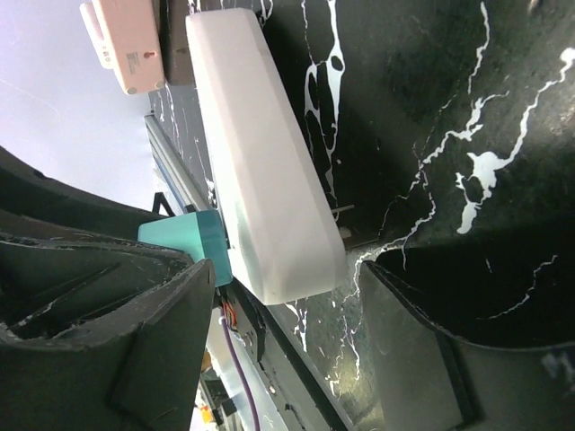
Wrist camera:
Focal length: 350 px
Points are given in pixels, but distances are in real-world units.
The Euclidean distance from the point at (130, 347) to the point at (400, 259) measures 10 centimetres.
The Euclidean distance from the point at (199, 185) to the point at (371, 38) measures 30 centimetres.
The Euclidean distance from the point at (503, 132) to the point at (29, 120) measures 58 centimetres.
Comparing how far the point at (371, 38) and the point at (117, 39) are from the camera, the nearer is the point at (371, 38).
